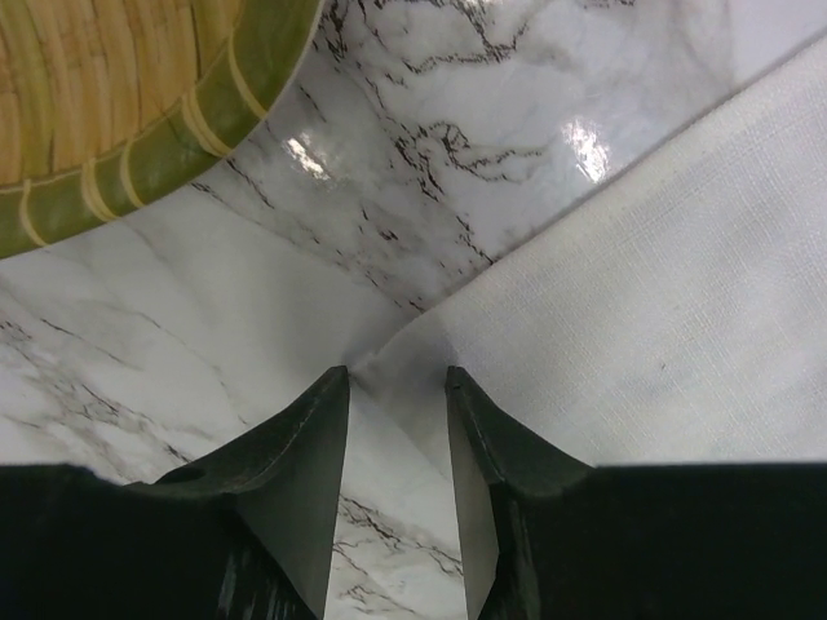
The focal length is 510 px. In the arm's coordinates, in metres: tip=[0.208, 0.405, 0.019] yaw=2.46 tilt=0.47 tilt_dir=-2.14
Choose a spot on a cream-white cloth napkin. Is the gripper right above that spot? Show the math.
Cream-white cloth napkin: at (653, 332)
Going straight down, the gripper lands at: (397, 373)
Gap right in the picture ≈ 0.072 m
Gap up in the picture ≈ 0.015 m
Picture right, in the arm's axes = (cos(yaw), sin(yaw)) = (cos(2.46), sin(2.46)) = (-0.777, 0.630)
Picture up, in the arm's axes = (-sin(yaw), cos(yaw)) = (-0.630, -0.777)
Move = gap right * picture right + gap up * picture up = 0.072 * (-0.777, 0.630) + 0.015 * (-0.630, -0.777) = (-0.065, 0.034) m
Target = tip + move = (0.208, 0.405) + (-0.065, 0.034) = (0.143, 0.439) m
Length of the move = sqrt((-0.065)^2 + 0.034^2) = 0.073 m
Lined up (within 0.02 m)? 0.073 >= 0.02, so no
